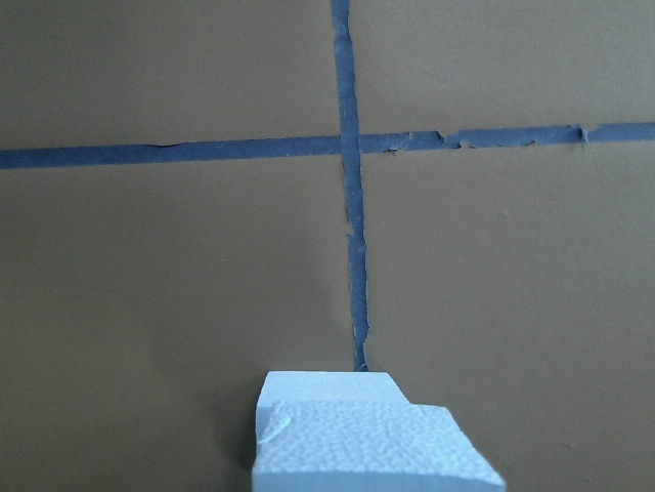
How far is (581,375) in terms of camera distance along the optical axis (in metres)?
0.25

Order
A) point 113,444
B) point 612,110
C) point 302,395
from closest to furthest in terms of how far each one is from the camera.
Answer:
point 302,395 < point 113,444 < point 612,110

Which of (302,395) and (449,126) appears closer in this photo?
(302,395)

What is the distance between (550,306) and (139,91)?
24.1 centimetres

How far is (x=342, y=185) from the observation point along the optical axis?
248 millimetres

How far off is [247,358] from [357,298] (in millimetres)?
64

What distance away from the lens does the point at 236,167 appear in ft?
0.80

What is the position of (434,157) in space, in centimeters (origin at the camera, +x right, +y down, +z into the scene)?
(5.6, -4.8, 25.1)

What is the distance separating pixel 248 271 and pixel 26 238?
0.367 feet

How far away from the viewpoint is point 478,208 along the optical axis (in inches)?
9.91

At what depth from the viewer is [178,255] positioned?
242 millimetres

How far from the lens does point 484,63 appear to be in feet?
0.84

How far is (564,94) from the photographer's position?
0.26m

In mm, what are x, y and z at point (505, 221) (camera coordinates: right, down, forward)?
(94, -14, 252)

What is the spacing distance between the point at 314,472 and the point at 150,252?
16.4 centimetres

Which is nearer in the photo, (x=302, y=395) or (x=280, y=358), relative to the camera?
(x=302, y=395)

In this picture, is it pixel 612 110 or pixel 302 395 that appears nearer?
pixel 302 395

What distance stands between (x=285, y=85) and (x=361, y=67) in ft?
0.14

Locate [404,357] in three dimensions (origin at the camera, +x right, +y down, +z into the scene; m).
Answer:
(0.040, 0.056, 0.247)

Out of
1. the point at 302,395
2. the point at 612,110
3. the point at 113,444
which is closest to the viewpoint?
the point at 302,395

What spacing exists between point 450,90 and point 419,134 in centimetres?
2.9

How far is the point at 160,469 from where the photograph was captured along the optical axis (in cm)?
23.8

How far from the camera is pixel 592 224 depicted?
25.5 cm
